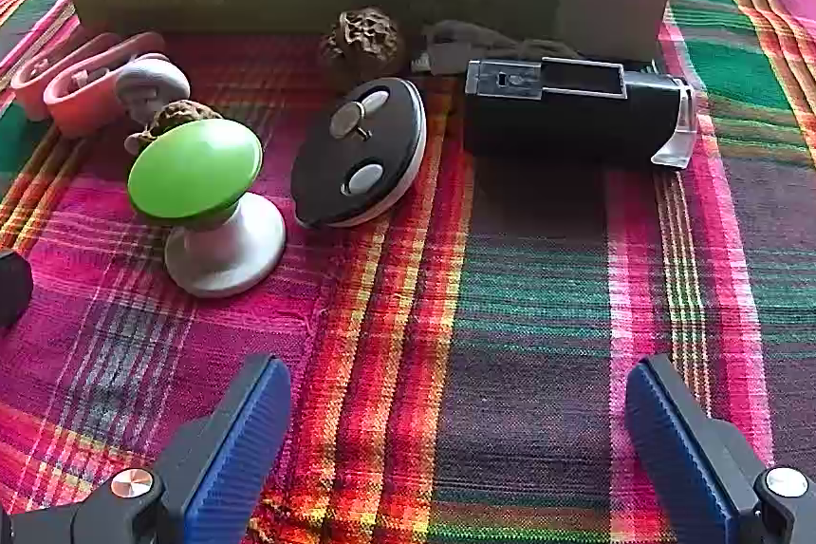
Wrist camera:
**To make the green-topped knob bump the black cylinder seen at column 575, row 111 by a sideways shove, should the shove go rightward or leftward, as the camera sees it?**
Rightward.

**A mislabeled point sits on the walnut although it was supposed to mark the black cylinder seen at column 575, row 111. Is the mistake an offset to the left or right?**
Left.

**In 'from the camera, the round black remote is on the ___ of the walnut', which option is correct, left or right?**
Right.

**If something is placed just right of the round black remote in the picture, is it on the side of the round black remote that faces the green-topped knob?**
No.

